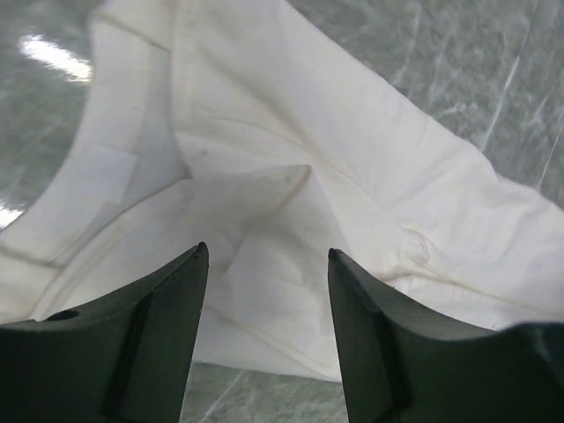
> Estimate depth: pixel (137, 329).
3.1 inches.
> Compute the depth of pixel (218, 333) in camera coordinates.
9.9 inches.
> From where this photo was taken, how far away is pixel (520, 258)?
15.3 inches.
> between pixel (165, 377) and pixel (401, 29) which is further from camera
Pixel (401, 29).
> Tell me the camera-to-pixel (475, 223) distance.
13.2 inches.
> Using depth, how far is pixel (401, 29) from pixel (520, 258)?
11.5 inches.
